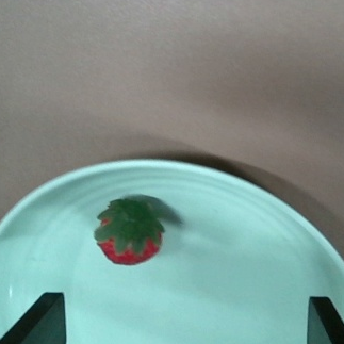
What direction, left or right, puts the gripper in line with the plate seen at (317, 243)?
Right
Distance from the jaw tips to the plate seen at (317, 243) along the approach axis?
Roughly 0.015 meters
